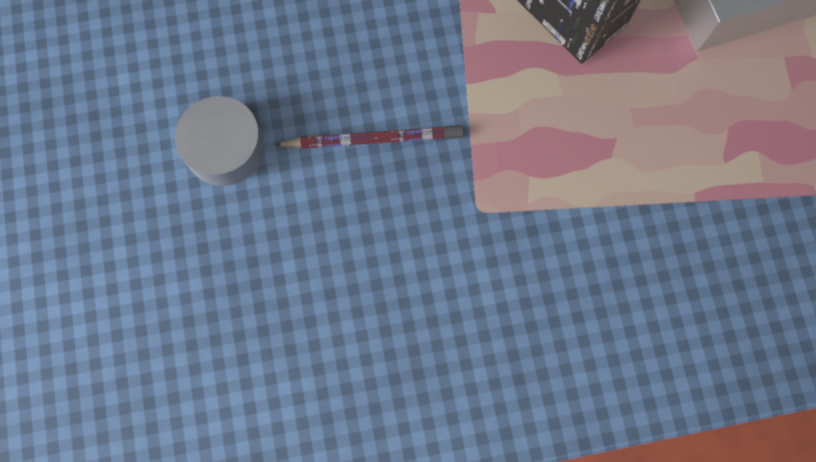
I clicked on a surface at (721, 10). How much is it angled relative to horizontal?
1°
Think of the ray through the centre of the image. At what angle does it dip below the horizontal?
76°
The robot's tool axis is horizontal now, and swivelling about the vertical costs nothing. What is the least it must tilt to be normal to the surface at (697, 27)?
0°
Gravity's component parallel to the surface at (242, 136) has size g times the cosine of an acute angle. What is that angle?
90°
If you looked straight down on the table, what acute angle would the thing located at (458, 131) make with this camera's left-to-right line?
4°
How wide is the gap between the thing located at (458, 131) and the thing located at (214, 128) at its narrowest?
0.008 m
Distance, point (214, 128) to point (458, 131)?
0.180 m
